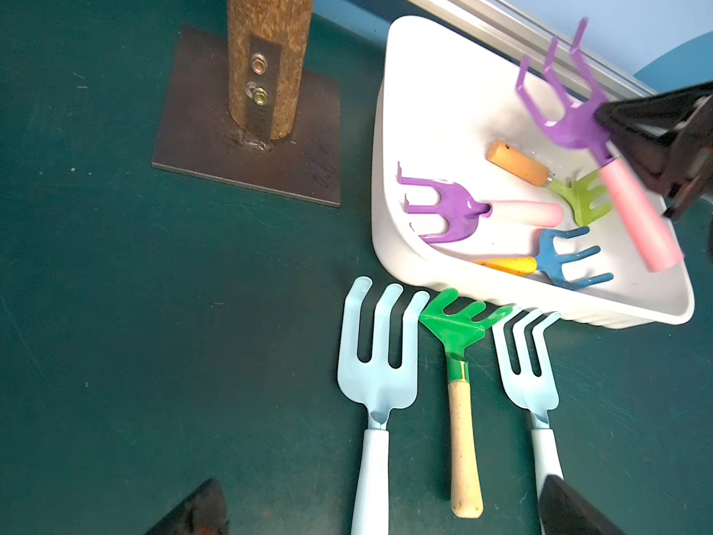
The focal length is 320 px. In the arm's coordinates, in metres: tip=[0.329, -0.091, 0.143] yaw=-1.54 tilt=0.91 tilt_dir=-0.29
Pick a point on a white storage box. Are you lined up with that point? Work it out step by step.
White storage box: at (425, 93)
Going straight down, the gripper lands at: (307, 449)
Error right in the image ≈ 0.095 m
Error up in the image ≈ 0.326 m
Image right, in the arm's axes = (cos(yaw), sin(yaw)) = (cos(-1.54), sin(-1.54)) = (0.031, -1.000)
Image up, in the arm's axes = (-sin(yaw), cos(yaw)) = (1.000, 0.031)
Move = error right × image right + error up × image up = 0.095 × (0.031, -1.000) + 0.326 × (1.000, 0.031) = (0.329, -0.085) m
Target = tip + move = (0.329, -0.091) + (0.329, -0.085) = (0.658, -0.176) m
Distance to move = √(0.329² + (-0.085)²) = 0.340 m
Lined up (within 0.02 m)? 0.340 ≥ 0.02, so no
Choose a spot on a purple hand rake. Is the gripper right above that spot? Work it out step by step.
Purple hand rake: at (567, 118)
Going straight down, the gripper lands at: (307, 449)
Error right in the image ≈ 0.189 m
Error up in the image ≈ 0.248 m
Image right, in the arm's axes = (cos(yaw), sin(yaw)) = (cos(-1.54), sin(-1.54)) = (0.031, -1.000)
Image up, in the arm's axes = (-sin(yaw), cos(yaw)) = (1.000, 0.031)
Move = error right × image right + error up × image up = 0.189 × (0.031, -1.000) + 0.248 × (1.000, 0.031) = (0.254, -0.181) m
Target = tip + move = (0.329, -0.091) + (0.254, -0.181) = (0.583, -0.272) m
Distance to move = √(0.254² + (-0.181)²) = 0.312 m
Lined up (within 0.02 m)? 0.312 ≥ 0.02, so no
